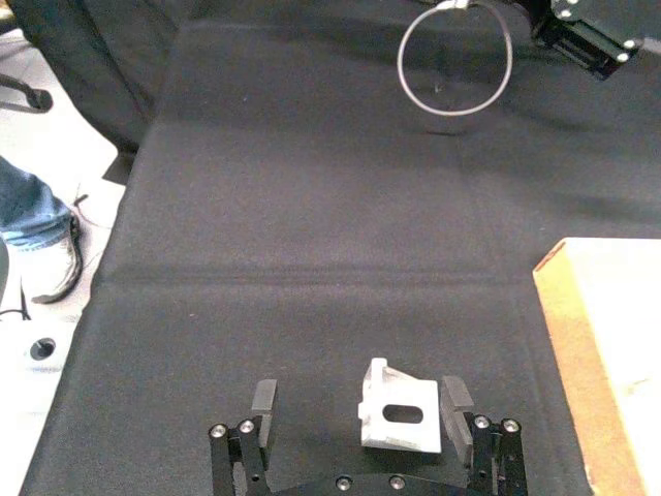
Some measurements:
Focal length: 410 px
Query: Determine the distance from the angle iron near (402, 419) to the spot at pixel (116, 103). No need to be exact. Spell it out.
Result: Forty-three inches.
Query: Can you see whether the spot at pixel (185, 464) or the spot at pixel (116, 103) is farther from the camera?
Result: The spot at pixel (116, 103).
Query: What's the depth of the angle iron near (402, 419) in this frame? No need to be exact. Spell it out.
Result: Eight inches.
Query: I'm wondering how far the spot at pixel (329, 275) is from the spot at pixel (264, 344). No need to be exact. Spell it out.
Result: Two inches.
Query: Between the spot at pixel (185, 464) and the spot at pixel (230, 131), how far is it? No need to be exact. Spell it out.
Result: Nine inches.
Query: Depth reading at the spot at pixel (230, 131)? No need to be exact. Spell it out.
Result: Twelve inches.
Query: Distance of the spot at pixel (329, 275) from the lens? No need to be exact. Spell it out.
Result: Ten inches.
